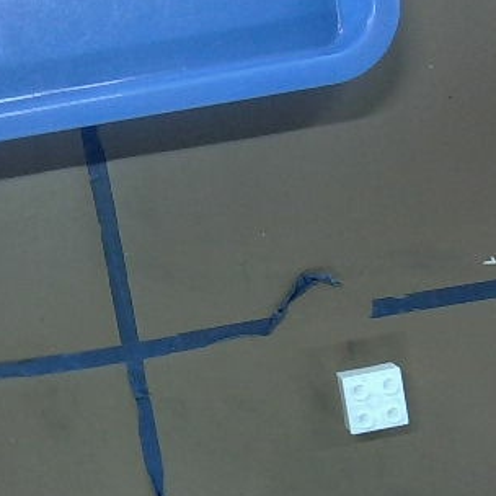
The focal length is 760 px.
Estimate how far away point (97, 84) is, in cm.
40.0
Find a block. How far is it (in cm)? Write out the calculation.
Pixel: (369, 390)
Endpoints: (367, 368), (379, 429)
Span in pixels = sqrt((379 - 367)^2 + (429 - 368)^2) = 62 px
True span ≈ 3.3 cm
Depth = focal length * true span / span in pixels = 760 * 3.3 / 62 = 40.5 cm
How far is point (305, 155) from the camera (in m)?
0.41
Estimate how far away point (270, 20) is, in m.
0.40
